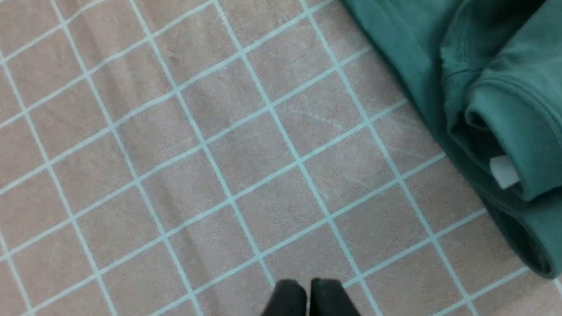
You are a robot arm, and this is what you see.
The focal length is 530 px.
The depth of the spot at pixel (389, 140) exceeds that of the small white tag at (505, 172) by 53 mm.
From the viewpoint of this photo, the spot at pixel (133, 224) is 333 mm away.
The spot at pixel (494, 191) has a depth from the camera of 280 mm.
